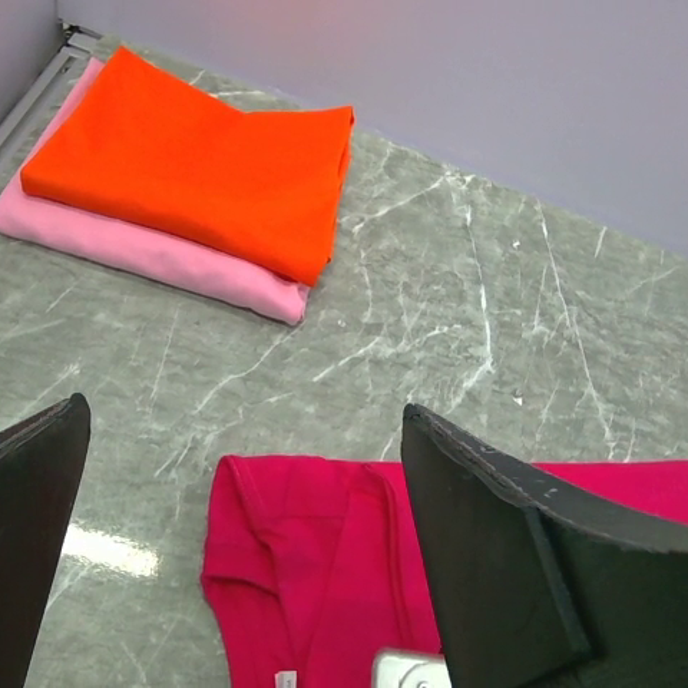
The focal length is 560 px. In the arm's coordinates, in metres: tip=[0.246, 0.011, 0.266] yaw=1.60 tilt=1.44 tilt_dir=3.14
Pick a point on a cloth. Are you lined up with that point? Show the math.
Cloth: at (151, 151)
Spot straight below the gripper: (149, 576)
Error right in the image ≈ -0.046 m
Error up in the image ≈ 0.336 m
Image right, in the arm's axes = (cos(yaw), sin(yaw)) = (cos(1.60), sin(1.60)) = (-0.029, 1.000)
Image up, in the arm's axes = (-sin(yaw), cos(yaw)) = (-1.000, -0.029)
Move = error right × image right + error up × image up = -0.046 × (-0.029, 1.000) + 0.336 × (-1.000, -0.029) = (-0.335, -0.056) m
Goal = tip + move = (0.246, 0.011) + (-0.335, -0.056) = (-0.089, -0.045) m
Distance to move = √((-0.335)² + (-0.056)²) = 0.340 m
Lined up (within 0.02 m)? 0.340 ≥ 0.02, so no
